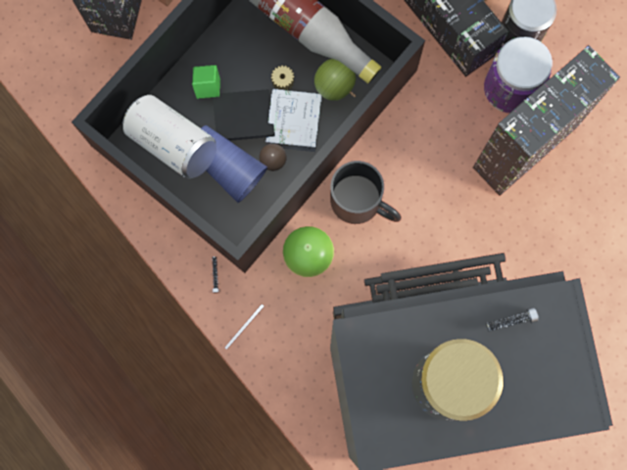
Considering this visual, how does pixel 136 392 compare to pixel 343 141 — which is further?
pixel 136 392

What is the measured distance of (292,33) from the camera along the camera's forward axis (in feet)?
4.585

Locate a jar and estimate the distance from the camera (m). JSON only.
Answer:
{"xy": [516, 72], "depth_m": 1.363}

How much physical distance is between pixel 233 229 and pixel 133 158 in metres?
0.184

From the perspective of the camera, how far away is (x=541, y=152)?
1307 mm

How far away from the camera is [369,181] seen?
4.741 feet

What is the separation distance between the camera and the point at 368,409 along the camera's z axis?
1002mm

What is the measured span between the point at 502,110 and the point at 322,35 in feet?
0.961

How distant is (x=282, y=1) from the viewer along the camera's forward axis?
1.377 m

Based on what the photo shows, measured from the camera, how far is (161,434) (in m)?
1.937

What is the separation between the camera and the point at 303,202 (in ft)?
4.677

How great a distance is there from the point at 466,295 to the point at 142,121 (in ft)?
1.766

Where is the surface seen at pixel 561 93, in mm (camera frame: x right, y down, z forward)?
(313, -179, 1244)

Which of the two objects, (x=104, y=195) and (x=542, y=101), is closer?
(x=542, y=101)

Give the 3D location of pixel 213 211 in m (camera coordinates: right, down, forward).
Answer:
(-0.147, -0.034, 1.439)

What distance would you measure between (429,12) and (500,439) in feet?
2.266

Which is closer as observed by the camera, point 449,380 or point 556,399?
point 449,380

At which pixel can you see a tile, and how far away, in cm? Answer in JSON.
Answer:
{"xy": [243, 115], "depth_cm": 144.1}

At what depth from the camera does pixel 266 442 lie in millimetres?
2082
